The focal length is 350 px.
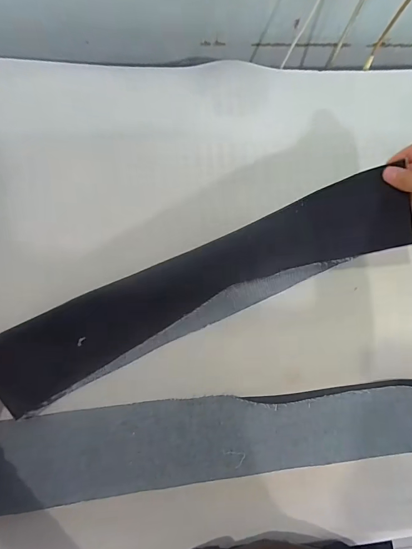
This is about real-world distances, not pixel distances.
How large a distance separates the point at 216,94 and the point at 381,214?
0.32 m

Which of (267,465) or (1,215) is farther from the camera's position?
(1,215)

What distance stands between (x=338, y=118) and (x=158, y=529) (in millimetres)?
705

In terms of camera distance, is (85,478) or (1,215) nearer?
(85,478)

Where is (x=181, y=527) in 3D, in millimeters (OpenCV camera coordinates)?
(-37, 378, 494)

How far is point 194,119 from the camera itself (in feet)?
1.92

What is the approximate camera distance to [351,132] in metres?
0.60

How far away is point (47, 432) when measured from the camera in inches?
19.39

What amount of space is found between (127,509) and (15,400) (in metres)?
0.22

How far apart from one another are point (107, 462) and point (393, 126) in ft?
2.31

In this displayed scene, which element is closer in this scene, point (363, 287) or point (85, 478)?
point (85, 478)

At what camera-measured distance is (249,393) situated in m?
0.51

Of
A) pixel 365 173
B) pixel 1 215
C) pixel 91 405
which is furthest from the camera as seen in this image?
pixel 1 215

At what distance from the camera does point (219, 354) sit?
51.9 centimetres

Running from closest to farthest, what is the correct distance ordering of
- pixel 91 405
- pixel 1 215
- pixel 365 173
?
pixel 365 173 → pixel 91 405 → pixel 1 215

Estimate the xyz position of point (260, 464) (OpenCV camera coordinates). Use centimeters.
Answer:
(8.1, 28.3, 49.2)

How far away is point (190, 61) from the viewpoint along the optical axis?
2.387ft

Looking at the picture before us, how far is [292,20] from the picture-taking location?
2.178ft

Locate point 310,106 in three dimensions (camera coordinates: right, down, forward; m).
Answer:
(0.173, -0.271, 0.596)

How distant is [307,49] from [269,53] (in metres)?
0.07

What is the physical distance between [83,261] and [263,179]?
1.027 feet

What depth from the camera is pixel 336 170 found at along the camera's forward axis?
0.59 m

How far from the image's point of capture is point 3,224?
56.0 cm
